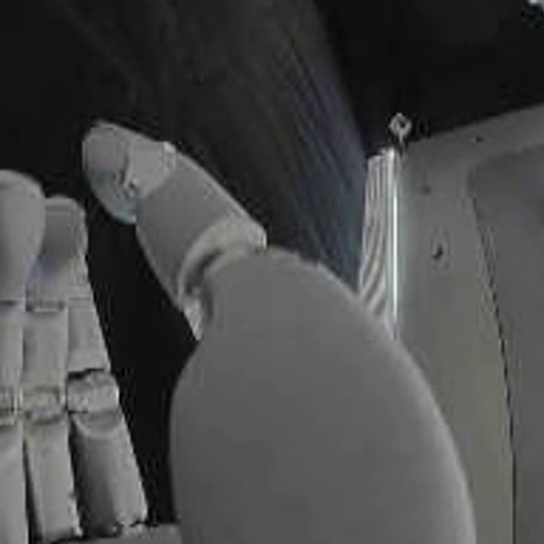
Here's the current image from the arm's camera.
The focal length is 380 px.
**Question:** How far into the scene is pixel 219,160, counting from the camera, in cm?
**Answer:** 112.4 cm from the camera.

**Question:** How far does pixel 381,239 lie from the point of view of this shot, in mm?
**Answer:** 2816 mm.

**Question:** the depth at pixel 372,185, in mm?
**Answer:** Pixel 372,185 sits about 3338 mm away.

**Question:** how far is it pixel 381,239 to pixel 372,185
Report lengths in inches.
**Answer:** I get 26.1 in.

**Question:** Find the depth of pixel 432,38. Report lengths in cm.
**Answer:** Approximately 293.6 cm.

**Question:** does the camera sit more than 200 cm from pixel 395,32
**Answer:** Yes.

